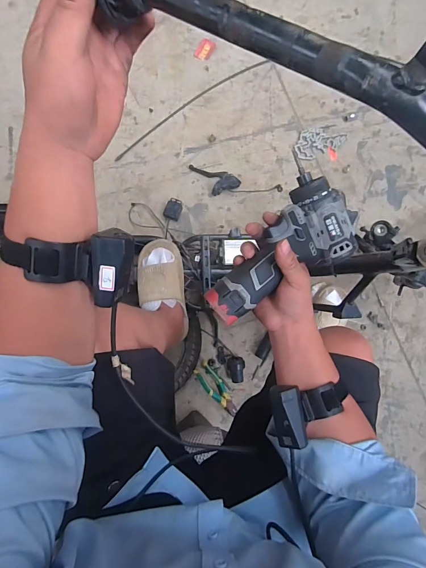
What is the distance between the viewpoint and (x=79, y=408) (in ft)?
0.96

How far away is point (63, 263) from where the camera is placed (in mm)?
282

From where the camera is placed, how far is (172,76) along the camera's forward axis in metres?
1.06

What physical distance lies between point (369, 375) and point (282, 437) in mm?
188

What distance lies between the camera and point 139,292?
82.8 cm

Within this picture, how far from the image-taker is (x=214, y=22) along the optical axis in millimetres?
212

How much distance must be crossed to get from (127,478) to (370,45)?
1381 mm

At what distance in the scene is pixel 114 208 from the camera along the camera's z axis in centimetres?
101.7

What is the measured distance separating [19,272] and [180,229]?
0.75m

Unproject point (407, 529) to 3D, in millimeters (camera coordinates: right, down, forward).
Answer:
(189, 238, 317)

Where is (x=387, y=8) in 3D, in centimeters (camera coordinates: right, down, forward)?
(58.6, -92.5, 109.4)

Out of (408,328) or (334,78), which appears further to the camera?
(408,328)

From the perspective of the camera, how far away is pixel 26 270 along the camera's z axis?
27.6 cm

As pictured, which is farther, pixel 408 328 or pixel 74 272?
pixel 408 328

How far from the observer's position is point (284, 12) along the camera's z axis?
107.4 centimetres

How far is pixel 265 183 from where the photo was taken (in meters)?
1.04

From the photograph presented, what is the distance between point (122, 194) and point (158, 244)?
0.30 meters

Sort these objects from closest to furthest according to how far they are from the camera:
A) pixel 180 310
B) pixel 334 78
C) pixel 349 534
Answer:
pixel 334 78, pixel 349 534, pixel 180 310

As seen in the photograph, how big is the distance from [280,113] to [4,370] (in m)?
1.07

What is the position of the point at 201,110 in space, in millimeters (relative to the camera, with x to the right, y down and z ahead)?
(-35, -556, 1044)

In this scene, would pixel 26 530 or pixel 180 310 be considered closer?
pixel 26 530

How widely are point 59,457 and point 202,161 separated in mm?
941

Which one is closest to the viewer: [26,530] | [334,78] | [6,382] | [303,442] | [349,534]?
[334,78]
